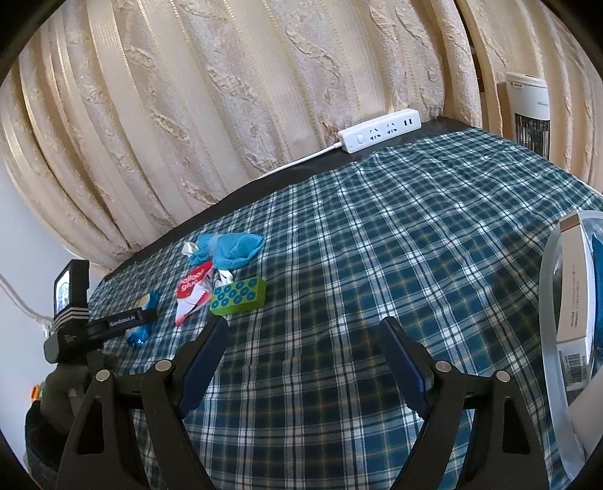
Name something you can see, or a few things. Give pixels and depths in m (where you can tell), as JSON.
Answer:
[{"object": "white power strip", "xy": [380, 130], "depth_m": 0.394}, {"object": "white carton", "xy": [574, 282]}, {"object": "clear plastic tub", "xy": [550, 339]}, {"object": "curtain", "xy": [226, 94], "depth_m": 0.337}]

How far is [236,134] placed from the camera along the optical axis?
403 mm

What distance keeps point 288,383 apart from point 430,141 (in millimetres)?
422

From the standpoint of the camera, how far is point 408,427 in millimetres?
97

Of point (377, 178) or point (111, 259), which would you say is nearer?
point (377, 178)

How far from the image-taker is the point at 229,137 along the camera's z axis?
0.404m

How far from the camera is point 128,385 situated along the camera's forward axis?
0.057 meters

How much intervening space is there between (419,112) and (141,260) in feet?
2.482

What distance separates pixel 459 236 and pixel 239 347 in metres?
0.222

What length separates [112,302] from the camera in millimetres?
412

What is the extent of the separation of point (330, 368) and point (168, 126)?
501mm

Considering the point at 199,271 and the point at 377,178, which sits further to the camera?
the point at 377,178

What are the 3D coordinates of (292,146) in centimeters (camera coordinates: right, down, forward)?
(-2.0, -22.6, 44.3)

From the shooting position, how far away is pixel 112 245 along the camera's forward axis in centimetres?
50.8

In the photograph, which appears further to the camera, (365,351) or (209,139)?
(209,139)

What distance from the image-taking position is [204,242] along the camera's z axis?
0.924ft

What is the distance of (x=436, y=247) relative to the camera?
0.179 meters

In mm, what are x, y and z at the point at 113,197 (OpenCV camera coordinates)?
(-476, -147, 428)
